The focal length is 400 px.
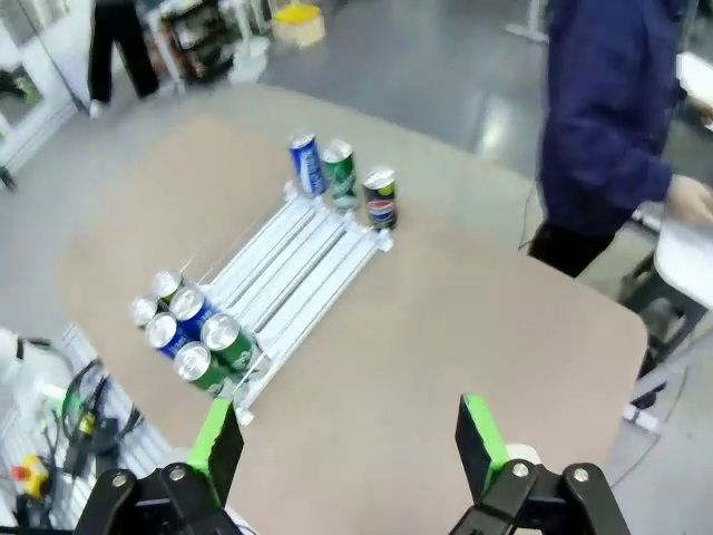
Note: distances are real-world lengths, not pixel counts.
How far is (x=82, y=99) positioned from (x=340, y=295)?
3917 mm

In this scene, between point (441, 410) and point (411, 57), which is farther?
point (411, 57)

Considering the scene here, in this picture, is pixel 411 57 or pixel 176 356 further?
pixel 411 57

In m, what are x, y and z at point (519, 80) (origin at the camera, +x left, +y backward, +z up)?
(-1.066, -2.301, 1.295)

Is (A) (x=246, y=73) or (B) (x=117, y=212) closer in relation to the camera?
(B) (x=117, y=212)

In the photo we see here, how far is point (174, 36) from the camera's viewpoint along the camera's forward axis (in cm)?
229.8

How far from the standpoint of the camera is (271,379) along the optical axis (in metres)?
0.603

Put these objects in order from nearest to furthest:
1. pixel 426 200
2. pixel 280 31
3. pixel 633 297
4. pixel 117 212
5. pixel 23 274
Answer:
1. pixel 117 212
2. pixel 633 297
3. pixel 426 200
4. pixel 23 274
5. pixel 280 31

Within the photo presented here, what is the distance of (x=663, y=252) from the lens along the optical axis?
2.014ft

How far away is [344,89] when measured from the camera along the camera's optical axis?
7.955 ft

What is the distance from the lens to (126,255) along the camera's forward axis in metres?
0.789

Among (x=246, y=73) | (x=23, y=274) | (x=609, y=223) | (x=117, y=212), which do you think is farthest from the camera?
(x=246, y=73)

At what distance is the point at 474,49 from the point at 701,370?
8.235ft

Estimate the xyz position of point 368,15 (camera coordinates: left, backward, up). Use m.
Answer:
(-0.094, -3.028, 2.297)

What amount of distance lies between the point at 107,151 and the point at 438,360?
298.1cm

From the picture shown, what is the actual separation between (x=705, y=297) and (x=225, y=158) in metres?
1.059

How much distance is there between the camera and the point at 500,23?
2742mm

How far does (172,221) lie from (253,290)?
11.70 inches

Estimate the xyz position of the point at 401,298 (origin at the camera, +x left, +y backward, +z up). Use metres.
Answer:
(-0.070, -0.640, -0.032)

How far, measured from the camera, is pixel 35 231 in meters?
2.242

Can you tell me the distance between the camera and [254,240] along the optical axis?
737mm

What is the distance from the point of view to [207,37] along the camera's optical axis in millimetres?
2489

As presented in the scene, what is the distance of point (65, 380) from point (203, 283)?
0.494 meters
